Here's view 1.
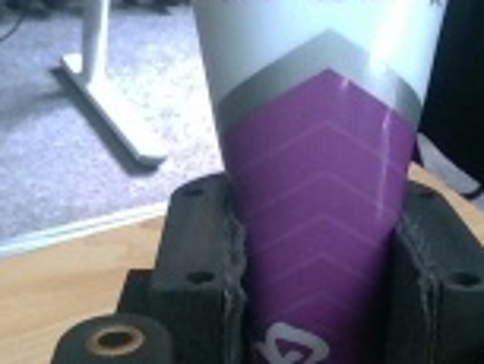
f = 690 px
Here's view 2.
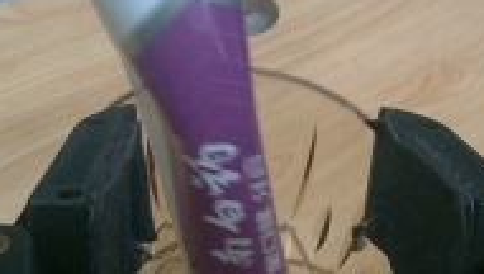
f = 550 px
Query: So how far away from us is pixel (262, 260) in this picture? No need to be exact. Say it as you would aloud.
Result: Ten centimetres.
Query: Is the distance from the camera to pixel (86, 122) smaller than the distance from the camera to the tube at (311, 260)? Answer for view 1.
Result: No.
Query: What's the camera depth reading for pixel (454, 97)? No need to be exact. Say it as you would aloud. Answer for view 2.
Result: Twenty-nine centimetres.
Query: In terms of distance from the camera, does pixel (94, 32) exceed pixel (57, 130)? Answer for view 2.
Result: Yes.
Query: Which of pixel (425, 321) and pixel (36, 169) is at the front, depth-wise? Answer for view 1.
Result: Pixel (425, 321).
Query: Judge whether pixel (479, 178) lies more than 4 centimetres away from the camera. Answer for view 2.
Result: Yes.
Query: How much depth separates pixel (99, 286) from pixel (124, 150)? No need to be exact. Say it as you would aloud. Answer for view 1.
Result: One hundred twenty-four centimetres.
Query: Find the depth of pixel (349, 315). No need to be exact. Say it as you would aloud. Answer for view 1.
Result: Nine centimetres.
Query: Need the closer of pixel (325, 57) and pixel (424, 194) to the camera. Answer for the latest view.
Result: Pixel (424, 194).
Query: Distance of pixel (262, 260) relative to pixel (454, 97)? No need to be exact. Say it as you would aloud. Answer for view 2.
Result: Twenty-two centimetres.
